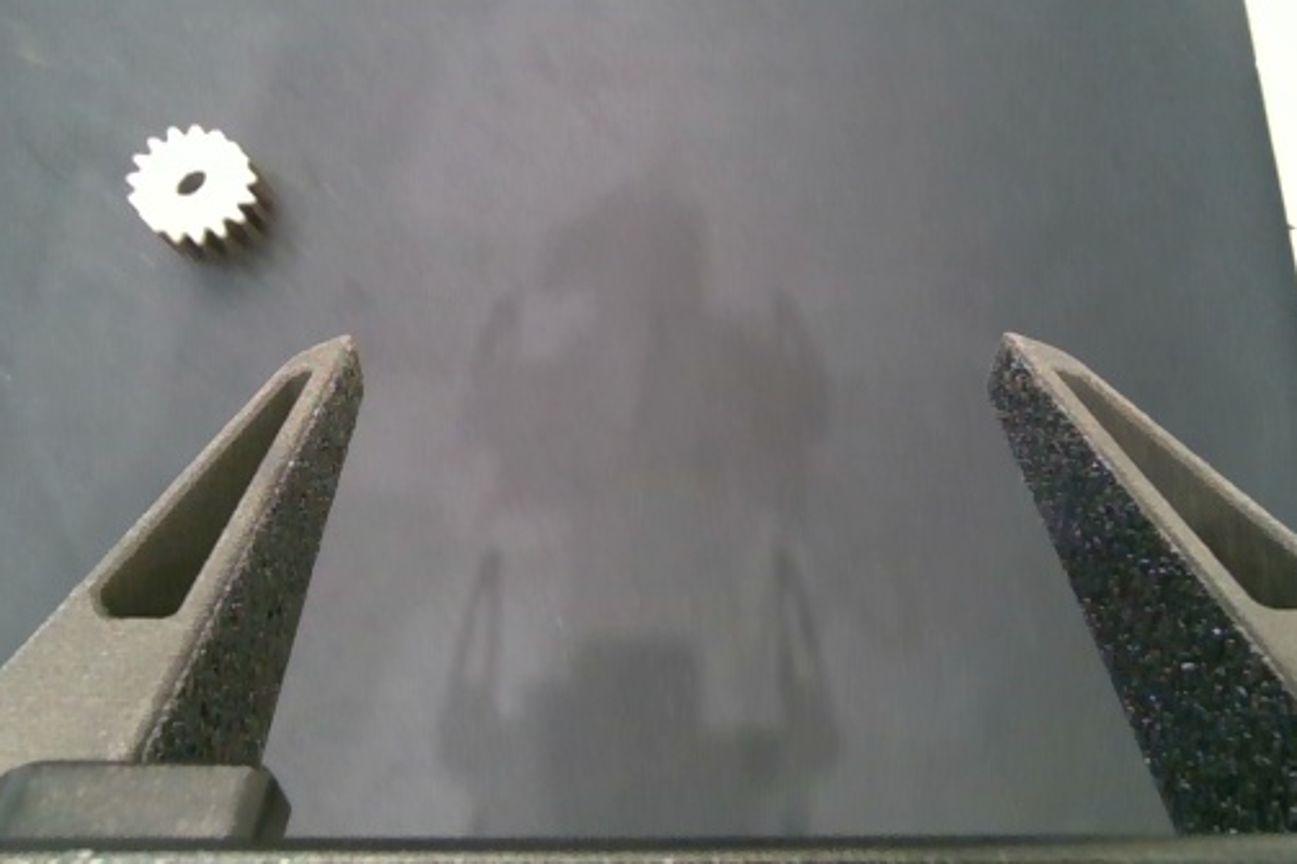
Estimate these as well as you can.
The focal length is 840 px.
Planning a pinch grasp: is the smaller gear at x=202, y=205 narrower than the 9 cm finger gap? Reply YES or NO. YES.
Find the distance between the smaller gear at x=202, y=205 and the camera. About 29.0 cm from the camera.
